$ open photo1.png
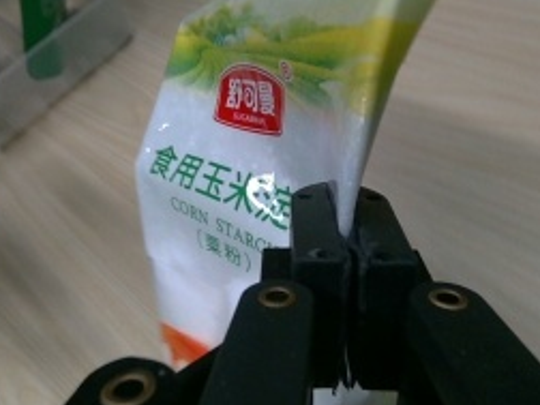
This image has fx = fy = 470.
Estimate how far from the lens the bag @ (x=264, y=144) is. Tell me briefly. 143 millimetres, roughly.
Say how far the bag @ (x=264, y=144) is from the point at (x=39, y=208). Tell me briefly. Around 261 millimetres.
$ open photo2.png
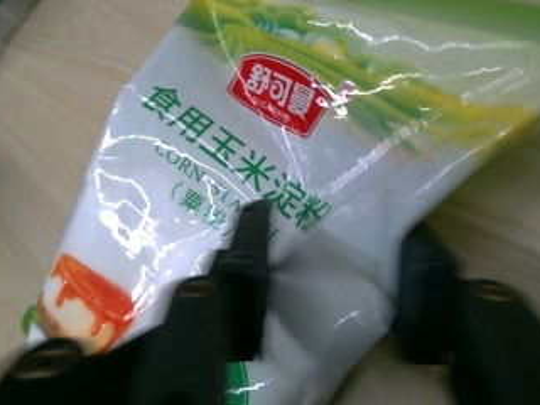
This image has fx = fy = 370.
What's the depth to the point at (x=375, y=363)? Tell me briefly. Close to 94 millimetres.
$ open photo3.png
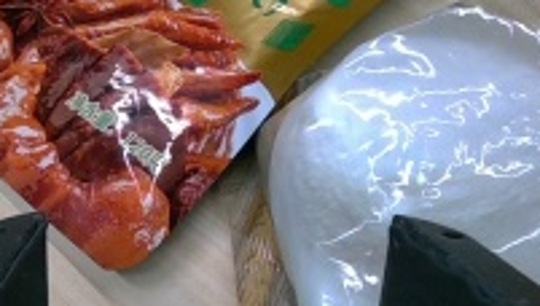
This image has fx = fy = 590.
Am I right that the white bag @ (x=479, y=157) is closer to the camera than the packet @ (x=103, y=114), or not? yep
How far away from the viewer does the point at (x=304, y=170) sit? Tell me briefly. The depth is 151 millimetres.
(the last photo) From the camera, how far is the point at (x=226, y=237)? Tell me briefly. I'd estimate 175 millimetres.
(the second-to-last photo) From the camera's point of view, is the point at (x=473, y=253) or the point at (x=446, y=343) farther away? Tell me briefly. The point at (x=473, y=253).
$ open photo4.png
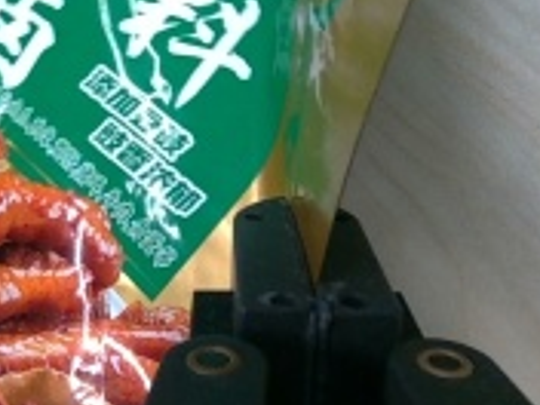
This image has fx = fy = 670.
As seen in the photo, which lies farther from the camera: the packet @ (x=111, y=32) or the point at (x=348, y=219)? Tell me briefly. The packet @ (x=111, y=32), it's more distant.
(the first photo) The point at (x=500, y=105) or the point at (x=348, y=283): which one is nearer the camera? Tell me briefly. That's the point at (x=348, y=283).
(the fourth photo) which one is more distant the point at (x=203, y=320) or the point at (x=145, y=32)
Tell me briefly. The point at (x=145, y=32) is the farther one.
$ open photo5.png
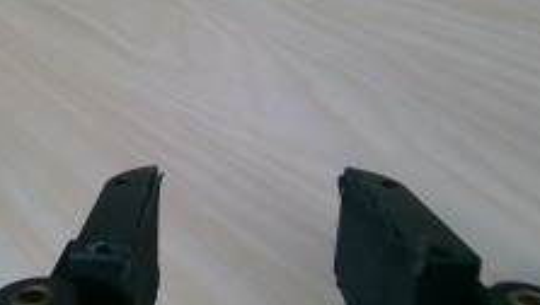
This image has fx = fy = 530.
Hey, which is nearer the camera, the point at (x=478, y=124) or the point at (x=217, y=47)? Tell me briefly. The point at (x=478, y=124), I think.
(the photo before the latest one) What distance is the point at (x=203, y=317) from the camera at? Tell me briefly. I'd say 88 millimetres.
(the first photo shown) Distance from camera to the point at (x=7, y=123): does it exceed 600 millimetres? nope
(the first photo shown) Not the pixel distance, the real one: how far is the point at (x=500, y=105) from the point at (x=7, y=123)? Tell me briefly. Around 366 millimetres.
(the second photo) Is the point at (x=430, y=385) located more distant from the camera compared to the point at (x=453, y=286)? yep
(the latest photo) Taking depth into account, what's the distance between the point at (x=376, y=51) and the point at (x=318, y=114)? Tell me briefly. About 36 millimetres apart.
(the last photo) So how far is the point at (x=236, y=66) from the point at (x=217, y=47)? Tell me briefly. Around 15 millimetres, point to point.
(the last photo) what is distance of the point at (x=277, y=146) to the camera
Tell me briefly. 208 millimetres or so.
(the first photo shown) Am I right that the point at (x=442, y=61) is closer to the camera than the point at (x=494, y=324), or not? nope
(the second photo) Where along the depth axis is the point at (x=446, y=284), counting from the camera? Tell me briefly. About 71 millimetres.
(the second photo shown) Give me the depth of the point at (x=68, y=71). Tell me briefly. Somewhere near 268 millimetres.
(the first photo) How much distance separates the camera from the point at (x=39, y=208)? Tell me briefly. 344 millimetres, roughly.
